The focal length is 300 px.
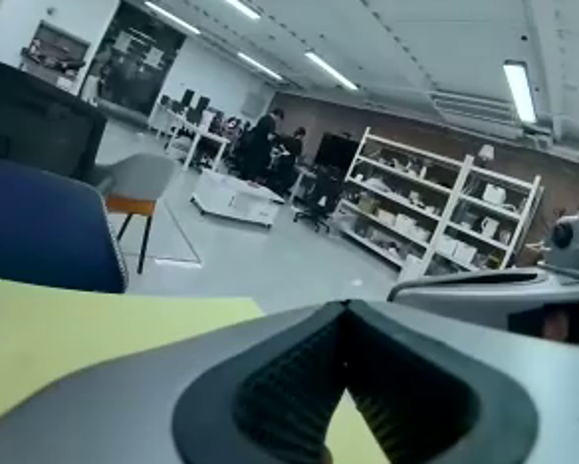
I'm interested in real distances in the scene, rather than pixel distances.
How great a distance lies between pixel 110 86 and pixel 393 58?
443.3cm

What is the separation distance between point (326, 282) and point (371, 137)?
100.17 inches

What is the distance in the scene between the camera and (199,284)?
6.933 ft

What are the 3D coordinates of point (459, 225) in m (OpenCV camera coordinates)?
(2.207, -0.010, 3.583)

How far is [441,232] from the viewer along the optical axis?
370.4 centimetres

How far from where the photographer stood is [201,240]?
8.989 feet

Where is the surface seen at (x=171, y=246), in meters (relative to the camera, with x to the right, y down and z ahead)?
(-0.939, 0.140, 2.400)

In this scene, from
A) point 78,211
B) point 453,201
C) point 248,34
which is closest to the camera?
point 78,211

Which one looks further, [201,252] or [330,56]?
[330,56]

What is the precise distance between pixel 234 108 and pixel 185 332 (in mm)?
4868

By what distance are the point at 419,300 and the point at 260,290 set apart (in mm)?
2336

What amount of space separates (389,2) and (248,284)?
2.975m

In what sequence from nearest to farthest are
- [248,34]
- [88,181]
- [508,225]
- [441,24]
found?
1. [88,181]
2. [441,24]
3. [508,225]
4. [248,34]

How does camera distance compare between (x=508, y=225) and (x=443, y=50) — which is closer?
(x=443, y=50)

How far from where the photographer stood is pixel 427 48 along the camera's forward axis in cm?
281.3

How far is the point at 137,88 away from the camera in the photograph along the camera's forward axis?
4347 millimetres

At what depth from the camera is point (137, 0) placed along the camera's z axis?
3732mm

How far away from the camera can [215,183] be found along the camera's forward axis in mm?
3315

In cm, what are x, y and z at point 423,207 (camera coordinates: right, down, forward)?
(187.9, -29.6, 396.3)

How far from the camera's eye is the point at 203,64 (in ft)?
14.453

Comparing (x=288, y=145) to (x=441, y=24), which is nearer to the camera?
(x=441, y=24)

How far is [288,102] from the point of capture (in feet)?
16.623

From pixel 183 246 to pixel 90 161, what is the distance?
1629 millimetres
